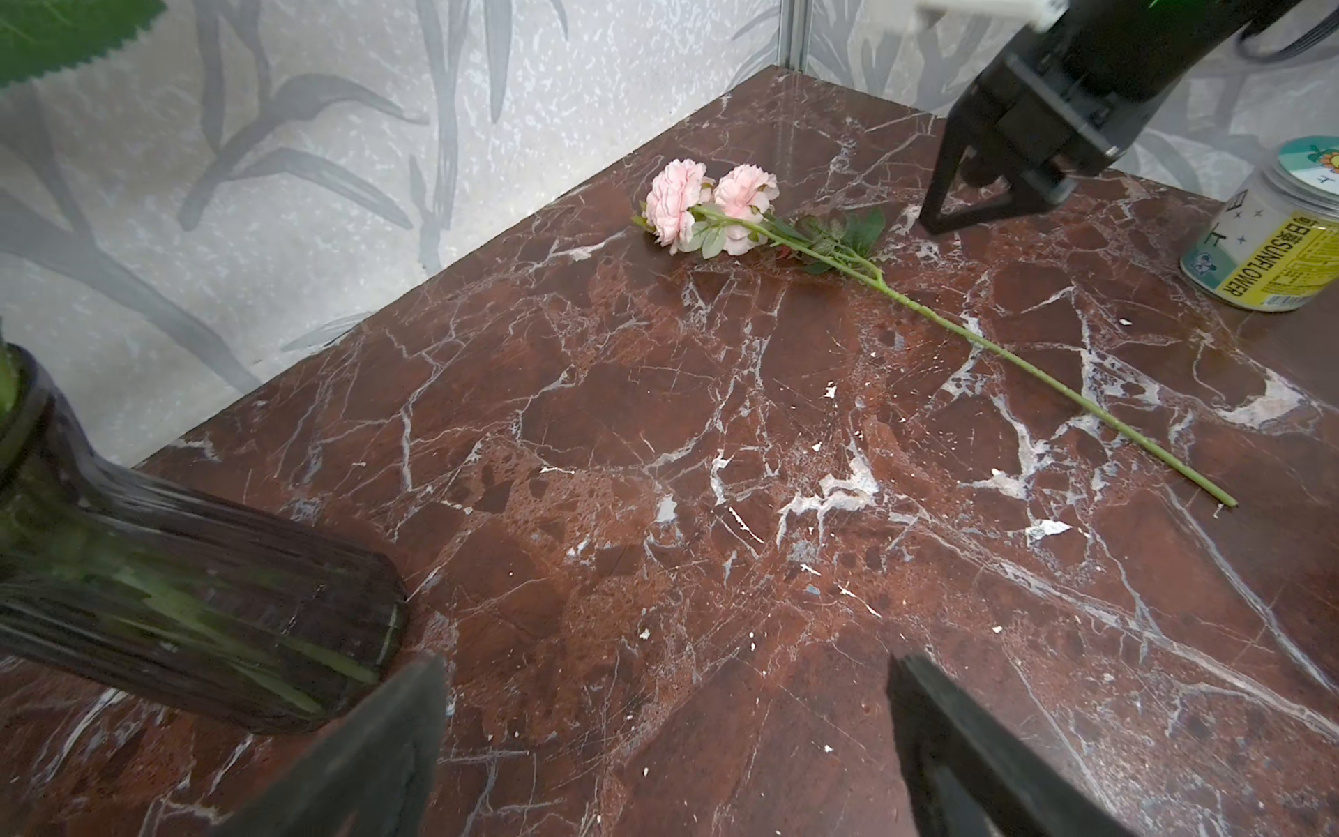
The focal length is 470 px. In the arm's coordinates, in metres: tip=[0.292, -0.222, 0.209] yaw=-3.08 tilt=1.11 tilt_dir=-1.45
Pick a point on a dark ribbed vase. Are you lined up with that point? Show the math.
Dark ribbed vase: pixel (183, 615)
Where the gripper would land, going straight down: (710, 748)
Error right in the image ~ -0.219 m
Error up in the image ~ 0.040 m
Image right, in the arm's axes = (cos(yaw), sin(yaw)) = (cos(-3.08), sin(-3.08)) = (-0.998, -0.062)
Image up, in the arm's axes = (-sin(yaw), cos(yaw)) = (0.062, -0.998)
Move = error right * image right + error up * image up = -0.219 * (-0.998, -0.062) + 0.040 * (0.062, -0.998) = (0.221, -0.026) m
Goal = tip + move = (0.292, -0.222) + (0.221, -0.026) = (0.513, -0.248) m
Length of the move = sqrt(0.221**2 + (-0.026)**2) = 0.223 m
Lined up (within 0.02 m)? 0.223 >= 0.02, so no
